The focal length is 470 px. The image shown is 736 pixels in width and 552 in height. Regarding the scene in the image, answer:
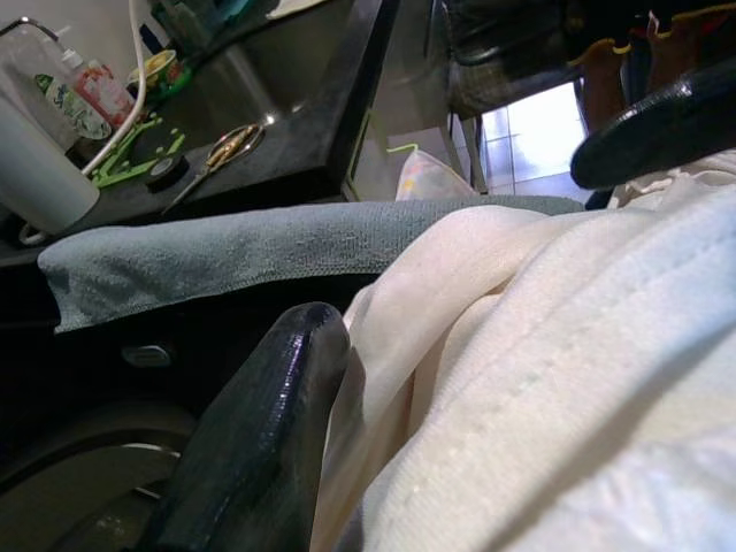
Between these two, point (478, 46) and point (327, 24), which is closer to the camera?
point (327, 24)

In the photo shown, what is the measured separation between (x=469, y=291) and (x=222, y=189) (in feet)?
1.67

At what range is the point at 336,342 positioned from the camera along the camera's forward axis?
0.288 feet

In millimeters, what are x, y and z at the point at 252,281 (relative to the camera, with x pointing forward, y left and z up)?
(238, 61, -2)

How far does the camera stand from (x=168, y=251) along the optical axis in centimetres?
25.2

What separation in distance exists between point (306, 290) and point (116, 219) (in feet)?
1.59

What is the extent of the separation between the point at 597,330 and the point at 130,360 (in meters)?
0.31

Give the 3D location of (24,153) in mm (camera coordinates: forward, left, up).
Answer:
(598, 450, 161)

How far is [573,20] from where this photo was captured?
94.7cm

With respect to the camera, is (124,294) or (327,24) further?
(327,24)

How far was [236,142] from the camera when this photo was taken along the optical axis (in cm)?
61.1

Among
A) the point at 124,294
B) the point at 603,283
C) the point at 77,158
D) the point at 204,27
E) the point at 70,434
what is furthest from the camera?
the point at 204,27

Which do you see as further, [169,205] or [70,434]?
[169,205]

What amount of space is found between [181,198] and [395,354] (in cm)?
54.0

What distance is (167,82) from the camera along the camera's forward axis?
87.6 centimetres

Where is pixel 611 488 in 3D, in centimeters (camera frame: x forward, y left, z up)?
(6.6, -3.4, -3.0)

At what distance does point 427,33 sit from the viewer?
1.08 metres

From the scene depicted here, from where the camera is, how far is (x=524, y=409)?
0.205 feet

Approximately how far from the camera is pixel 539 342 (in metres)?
0.06

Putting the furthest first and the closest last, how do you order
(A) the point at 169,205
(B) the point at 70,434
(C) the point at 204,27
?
(C) the point at 204,27 > (A) the point at 169,205 > (B) the point at 70,434

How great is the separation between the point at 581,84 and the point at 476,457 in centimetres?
126.0

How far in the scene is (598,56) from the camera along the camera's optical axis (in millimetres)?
1001
